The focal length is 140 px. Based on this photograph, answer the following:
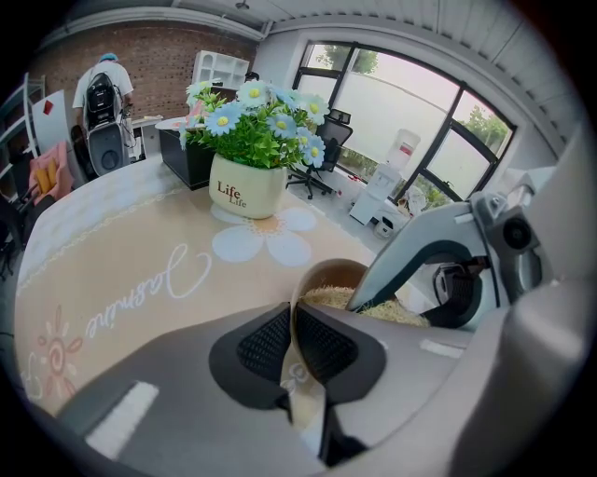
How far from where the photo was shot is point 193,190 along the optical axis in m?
0.217

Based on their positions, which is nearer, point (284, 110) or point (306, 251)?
point (284, 110)

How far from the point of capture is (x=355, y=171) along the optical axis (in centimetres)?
216.1

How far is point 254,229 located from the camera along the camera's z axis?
19.9cm

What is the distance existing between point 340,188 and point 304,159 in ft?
6.776

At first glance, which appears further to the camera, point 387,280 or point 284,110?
point 284,110

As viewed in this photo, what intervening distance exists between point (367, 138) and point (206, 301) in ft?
8.673

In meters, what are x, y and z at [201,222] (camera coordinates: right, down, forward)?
(-0.131, -0.019, 0.178)

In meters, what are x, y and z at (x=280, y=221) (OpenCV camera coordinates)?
(-0.022, -0.024, 0.227)

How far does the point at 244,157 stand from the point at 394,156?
1.921 metres

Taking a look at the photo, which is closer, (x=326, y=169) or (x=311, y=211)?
(x=311, y=211)

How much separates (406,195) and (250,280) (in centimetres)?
244.6

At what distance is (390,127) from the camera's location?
1.523m

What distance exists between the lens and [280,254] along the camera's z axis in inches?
7.17

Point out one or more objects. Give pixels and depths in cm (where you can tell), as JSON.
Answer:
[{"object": "counter", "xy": [122, 271]}, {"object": "bowl", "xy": [329, 273], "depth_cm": 13.9}, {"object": "flowerpot", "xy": [247, 185], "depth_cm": 17.5}]

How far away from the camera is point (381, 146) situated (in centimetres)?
174.6

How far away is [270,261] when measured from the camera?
0.171 metres

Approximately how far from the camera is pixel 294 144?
0.469 feet
